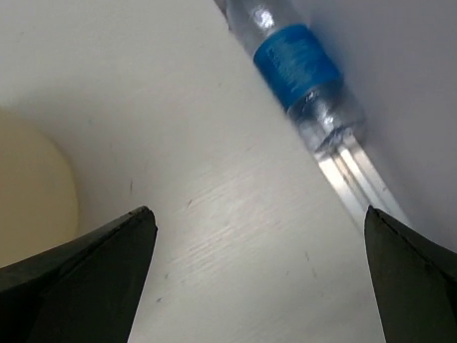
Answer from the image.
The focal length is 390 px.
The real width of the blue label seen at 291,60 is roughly 57 millimetres.
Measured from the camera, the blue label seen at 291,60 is 342 millimetres away.
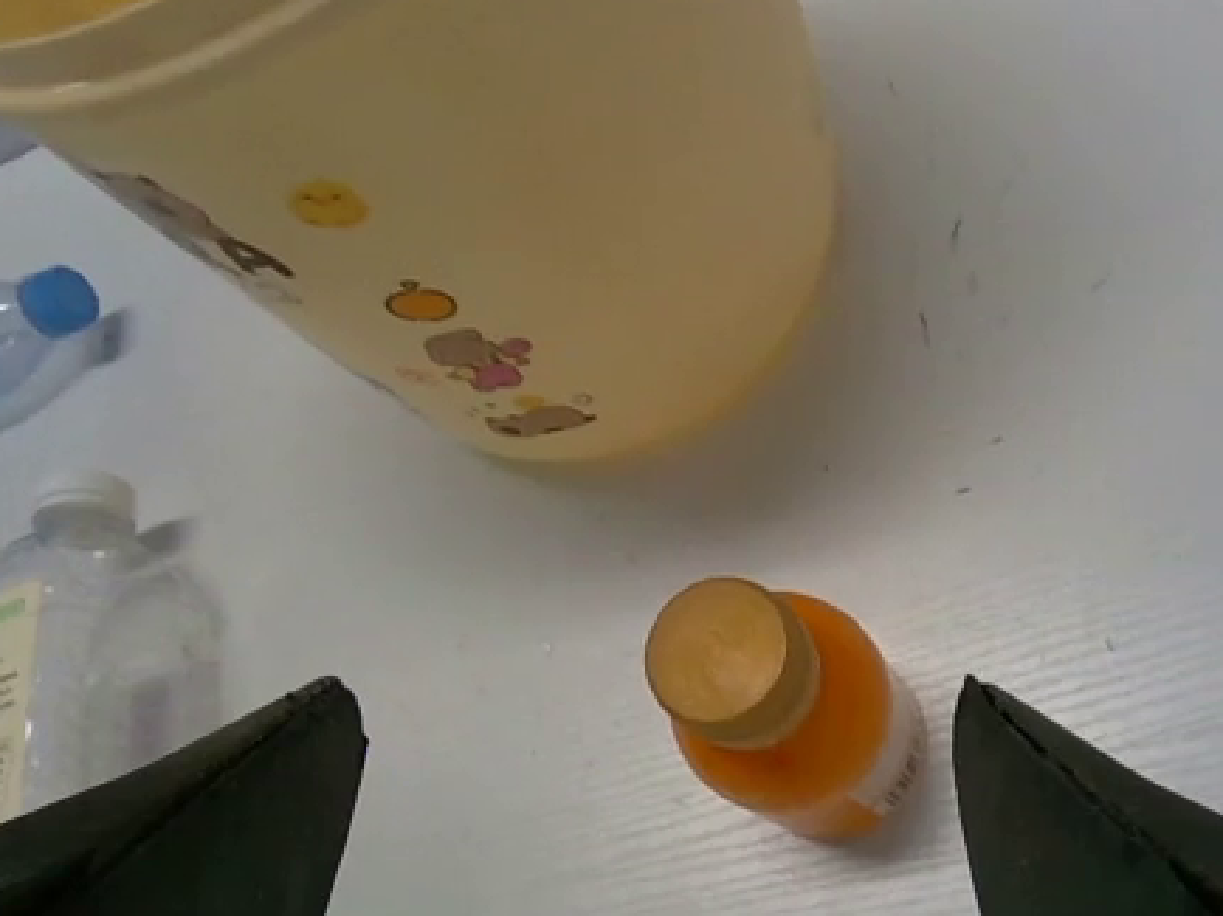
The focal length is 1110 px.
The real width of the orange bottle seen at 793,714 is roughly 59 millimetres.
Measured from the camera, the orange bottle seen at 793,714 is 273 millimetres away.
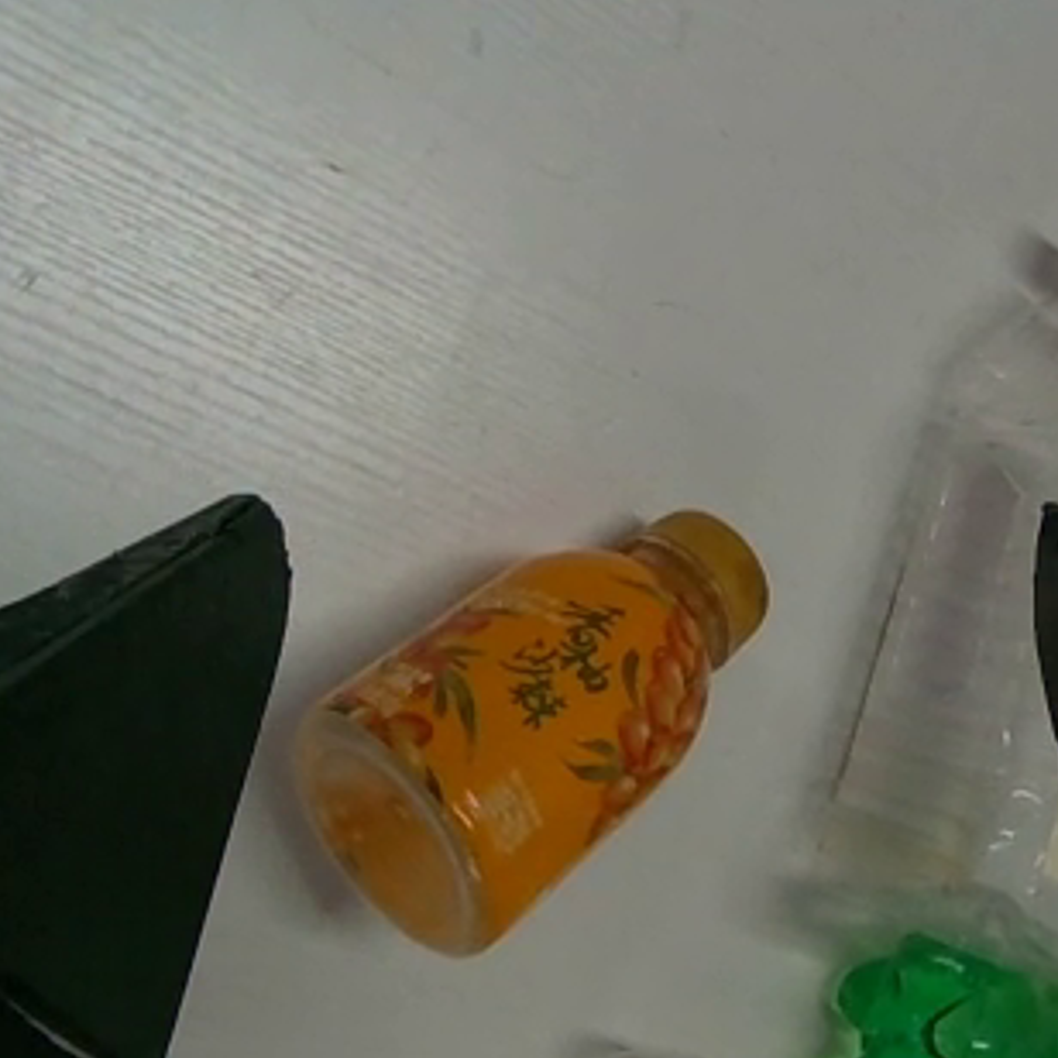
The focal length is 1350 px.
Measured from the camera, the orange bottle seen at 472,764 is 271 millimetres away.
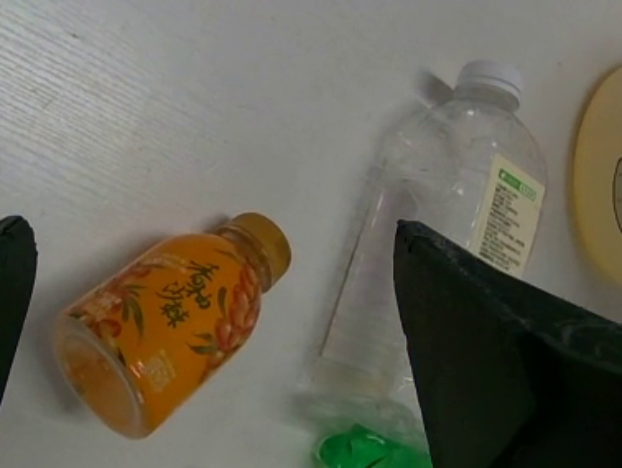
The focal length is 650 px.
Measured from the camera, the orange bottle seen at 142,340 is 256 millimetres away.
